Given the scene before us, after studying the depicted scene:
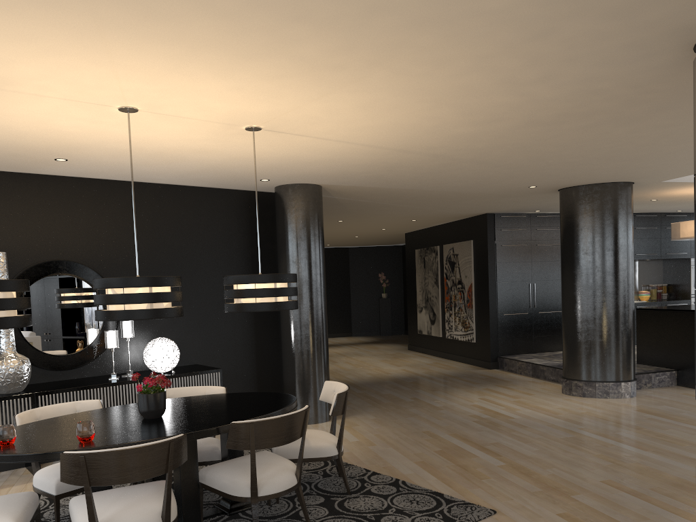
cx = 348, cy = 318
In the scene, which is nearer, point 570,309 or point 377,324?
point 570,309

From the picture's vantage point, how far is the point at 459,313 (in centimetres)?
1150

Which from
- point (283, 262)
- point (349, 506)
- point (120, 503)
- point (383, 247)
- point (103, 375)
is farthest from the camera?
point (383, 247)

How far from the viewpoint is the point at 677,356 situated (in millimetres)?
8342

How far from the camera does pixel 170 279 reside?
12.2ft

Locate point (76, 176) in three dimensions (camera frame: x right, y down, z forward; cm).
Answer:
(-264, -138, 584)

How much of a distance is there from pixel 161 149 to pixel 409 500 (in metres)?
3.37

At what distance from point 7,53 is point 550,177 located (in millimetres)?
5714

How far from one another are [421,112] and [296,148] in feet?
4.31

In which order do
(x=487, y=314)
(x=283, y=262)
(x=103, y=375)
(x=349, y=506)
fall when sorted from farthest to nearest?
(x=487, y=314) → (x=283, y=262) → (x=103, y=375) → (x=349, y=506)

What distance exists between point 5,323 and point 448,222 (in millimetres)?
9639

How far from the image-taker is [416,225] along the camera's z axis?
1231 cm

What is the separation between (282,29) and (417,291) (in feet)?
35.6

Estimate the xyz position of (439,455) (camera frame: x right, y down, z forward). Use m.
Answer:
(0.83, 1.25, 5.47)

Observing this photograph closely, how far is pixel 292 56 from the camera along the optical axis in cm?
302

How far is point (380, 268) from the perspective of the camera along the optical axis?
18301 millimetres

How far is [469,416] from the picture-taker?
6952 millimetres

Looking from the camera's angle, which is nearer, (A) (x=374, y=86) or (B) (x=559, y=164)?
(A) (x=374, y=86)

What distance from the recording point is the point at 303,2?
2448mm

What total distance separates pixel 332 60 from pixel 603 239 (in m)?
5.58

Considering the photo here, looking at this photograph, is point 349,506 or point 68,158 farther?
point 68,158

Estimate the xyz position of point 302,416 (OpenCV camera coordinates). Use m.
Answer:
(-0.29, 0.62, 3.79)

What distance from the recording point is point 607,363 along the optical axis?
25.1 ft
